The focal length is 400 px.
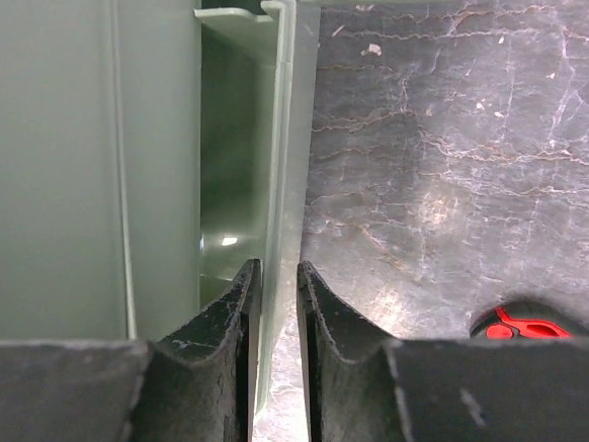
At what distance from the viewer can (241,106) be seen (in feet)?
0.797

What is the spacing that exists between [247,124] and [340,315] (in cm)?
17.8

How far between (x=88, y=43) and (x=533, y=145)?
0.210 meters

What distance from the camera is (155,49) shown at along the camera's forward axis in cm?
14.3

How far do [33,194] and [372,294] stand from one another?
7.61 inches

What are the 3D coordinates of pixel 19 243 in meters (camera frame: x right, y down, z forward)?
(-0.081, 0.007, 0.114)

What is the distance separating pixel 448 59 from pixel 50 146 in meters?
0.193

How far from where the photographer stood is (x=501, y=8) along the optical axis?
20.1 cm

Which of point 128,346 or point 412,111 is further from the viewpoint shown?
point 412,111

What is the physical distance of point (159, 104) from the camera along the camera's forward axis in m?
0.154

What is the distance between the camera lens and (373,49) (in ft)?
0.719

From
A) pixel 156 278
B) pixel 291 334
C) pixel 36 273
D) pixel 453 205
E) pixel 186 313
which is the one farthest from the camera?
pixel 291 334

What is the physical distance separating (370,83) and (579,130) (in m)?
0.109

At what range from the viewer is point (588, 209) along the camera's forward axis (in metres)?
0.211

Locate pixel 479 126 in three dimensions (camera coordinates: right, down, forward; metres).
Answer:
(0.099, -0.051, 0.215)

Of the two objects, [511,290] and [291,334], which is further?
[291,334]

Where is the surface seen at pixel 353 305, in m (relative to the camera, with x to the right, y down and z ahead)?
(0.038, 0.055, 0.255)

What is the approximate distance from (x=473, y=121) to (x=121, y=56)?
0.576 feet

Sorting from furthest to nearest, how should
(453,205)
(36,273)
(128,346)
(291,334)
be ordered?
(291,334) → (453,205) → (36,273) → (128,346)

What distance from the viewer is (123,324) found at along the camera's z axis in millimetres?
158

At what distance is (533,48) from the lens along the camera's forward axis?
201 mm

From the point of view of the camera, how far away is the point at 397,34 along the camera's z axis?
21.5cm

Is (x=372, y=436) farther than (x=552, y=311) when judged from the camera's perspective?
No
